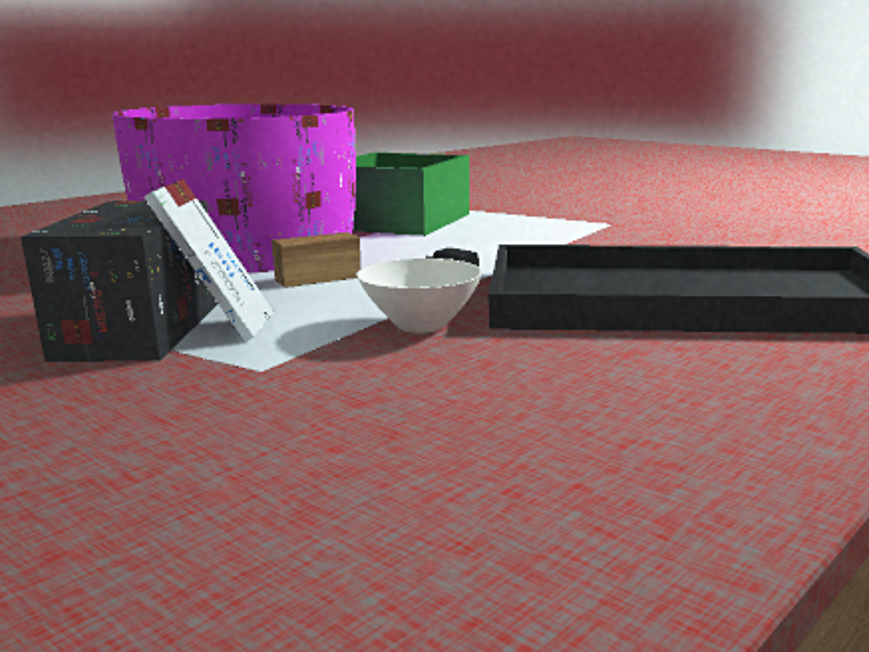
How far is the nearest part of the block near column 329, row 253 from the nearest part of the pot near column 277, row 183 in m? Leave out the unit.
0.030
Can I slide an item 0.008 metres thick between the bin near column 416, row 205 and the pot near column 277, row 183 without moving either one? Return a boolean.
True
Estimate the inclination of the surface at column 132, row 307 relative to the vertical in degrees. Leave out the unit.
0
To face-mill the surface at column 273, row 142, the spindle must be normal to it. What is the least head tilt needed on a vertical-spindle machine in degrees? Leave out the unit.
89
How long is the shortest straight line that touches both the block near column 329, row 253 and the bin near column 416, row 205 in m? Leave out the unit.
0.177
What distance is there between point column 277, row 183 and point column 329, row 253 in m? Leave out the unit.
0.083
